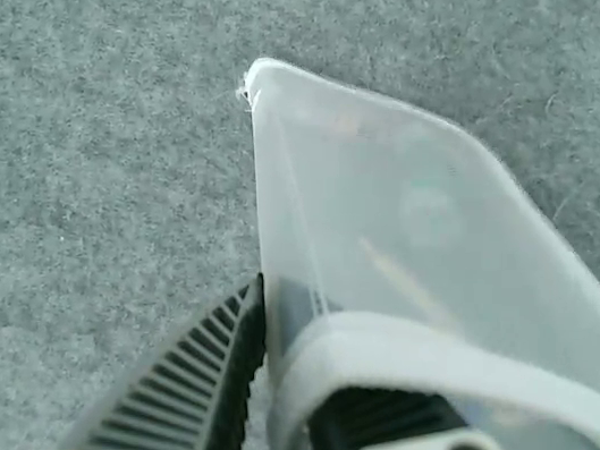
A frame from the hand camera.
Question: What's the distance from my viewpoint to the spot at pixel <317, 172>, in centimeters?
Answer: Around 25.2 centimeters.

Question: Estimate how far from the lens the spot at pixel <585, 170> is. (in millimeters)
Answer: Roughly 306 millimeters.

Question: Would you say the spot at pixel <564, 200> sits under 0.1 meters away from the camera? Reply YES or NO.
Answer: NO

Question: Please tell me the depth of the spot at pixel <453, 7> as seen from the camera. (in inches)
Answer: 12.1 inches from the camera.

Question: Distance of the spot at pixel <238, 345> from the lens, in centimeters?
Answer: Around 10.5 centimeters.

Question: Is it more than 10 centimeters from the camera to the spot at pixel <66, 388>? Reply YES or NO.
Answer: YES

